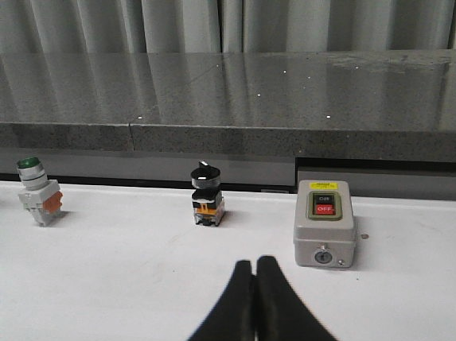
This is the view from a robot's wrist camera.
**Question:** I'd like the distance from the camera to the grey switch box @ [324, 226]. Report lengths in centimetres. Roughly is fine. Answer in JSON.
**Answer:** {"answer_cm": 37}

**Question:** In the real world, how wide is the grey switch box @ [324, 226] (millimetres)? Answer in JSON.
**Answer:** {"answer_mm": 56}

